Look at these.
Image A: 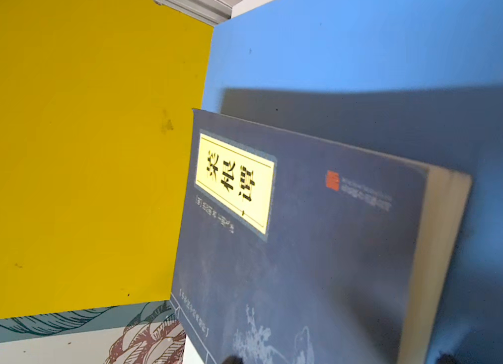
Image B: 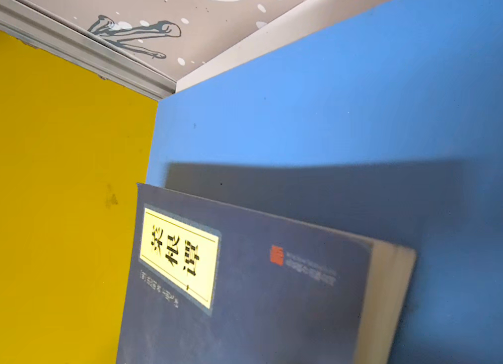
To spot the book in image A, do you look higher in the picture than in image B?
Yes
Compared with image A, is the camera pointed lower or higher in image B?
Higher
